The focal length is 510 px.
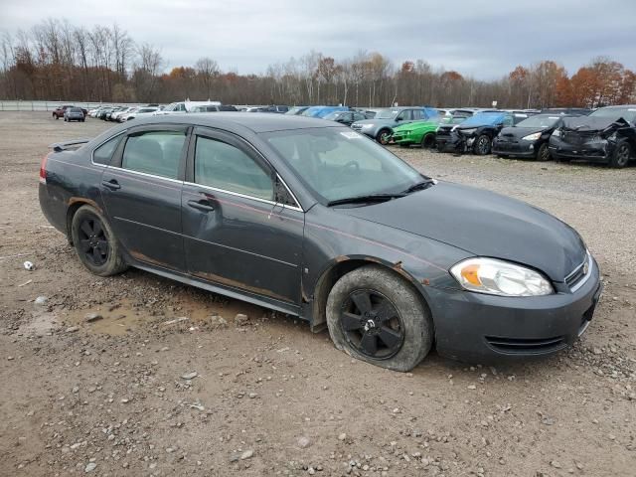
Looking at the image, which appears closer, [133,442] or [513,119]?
[133,442]

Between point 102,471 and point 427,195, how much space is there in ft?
9.03

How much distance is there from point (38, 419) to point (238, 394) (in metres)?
1.09

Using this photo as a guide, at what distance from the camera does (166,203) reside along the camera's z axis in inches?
159

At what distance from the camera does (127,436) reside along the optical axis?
268cm

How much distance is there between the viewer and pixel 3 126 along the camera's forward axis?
115 ft

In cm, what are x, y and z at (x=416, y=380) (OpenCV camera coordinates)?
(62, 88, 319)

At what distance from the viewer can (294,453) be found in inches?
101

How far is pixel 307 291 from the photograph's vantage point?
11.4 feet

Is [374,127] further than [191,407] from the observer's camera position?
Yes

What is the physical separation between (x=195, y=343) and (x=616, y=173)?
497 inches

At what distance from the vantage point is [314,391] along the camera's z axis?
3098mm

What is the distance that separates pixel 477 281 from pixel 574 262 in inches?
33.0

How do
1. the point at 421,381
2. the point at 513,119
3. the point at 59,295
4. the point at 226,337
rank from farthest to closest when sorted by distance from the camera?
1. the point at 513,119
2. the point at 59,295
3. the point at 226,337
4. the point at 421,381

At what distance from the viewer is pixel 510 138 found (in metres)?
15.7

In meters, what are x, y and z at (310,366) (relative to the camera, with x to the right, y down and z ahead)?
(-0.05, 0.84, 3.37)

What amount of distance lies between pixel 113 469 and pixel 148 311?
75.1 inches

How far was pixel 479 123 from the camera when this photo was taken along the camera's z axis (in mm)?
17719

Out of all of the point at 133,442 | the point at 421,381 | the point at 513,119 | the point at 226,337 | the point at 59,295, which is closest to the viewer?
the point at 133,442

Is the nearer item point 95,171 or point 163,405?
point 163,405

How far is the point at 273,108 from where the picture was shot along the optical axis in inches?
1503

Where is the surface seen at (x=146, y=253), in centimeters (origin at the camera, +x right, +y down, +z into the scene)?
(-146, 13, 435)

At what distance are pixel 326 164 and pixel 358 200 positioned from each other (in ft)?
1.58
